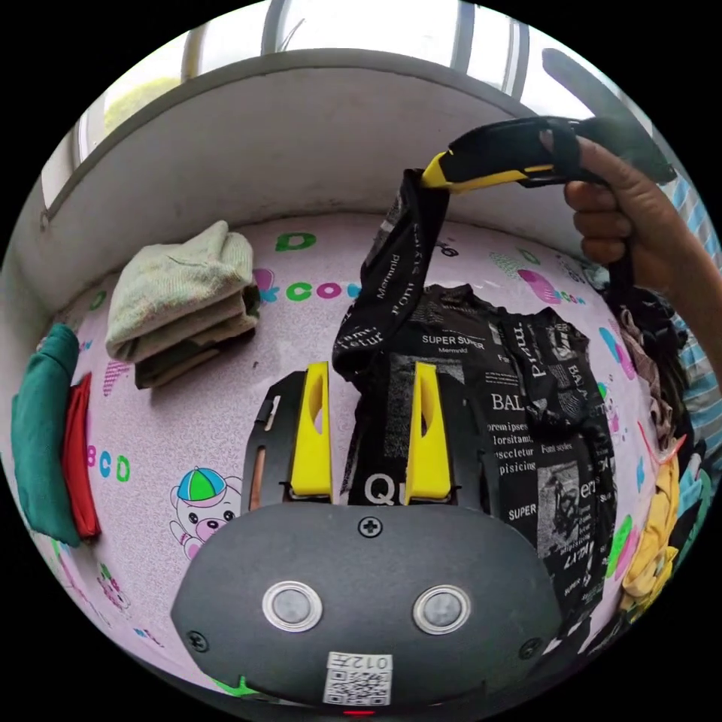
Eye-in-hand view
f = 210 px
How far off is point (455, 259) from whoever took this picture?

About 446mm.

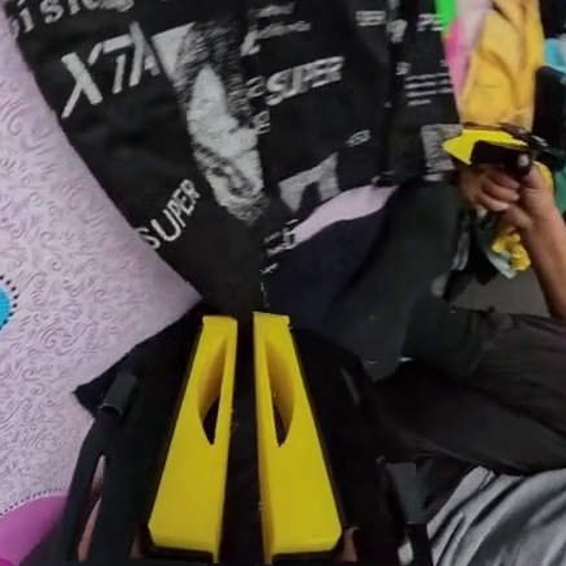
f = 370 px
How far off is point (112, 326) from whoever took this picture?

About 194mm.

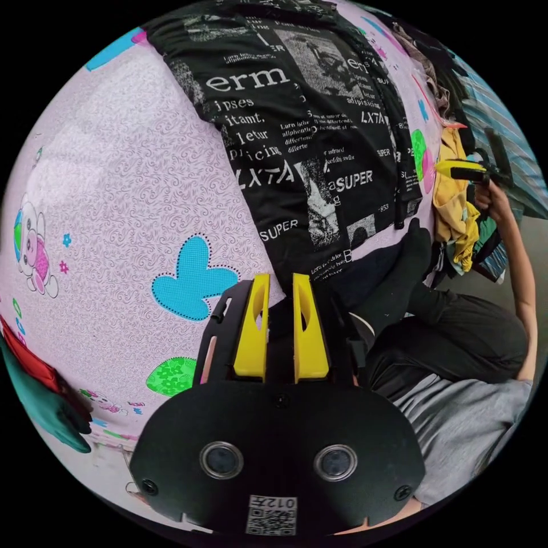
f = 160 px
How far off is point (173, 257) from whoever took this picture?

About 159mm.

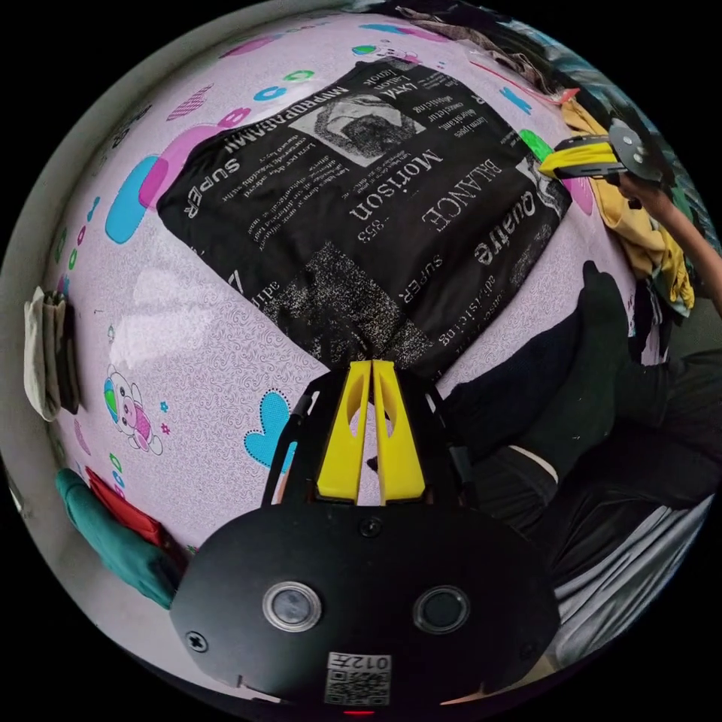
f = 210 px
How far off is point (535, 457) from whoever took this picture?

About 194mm.

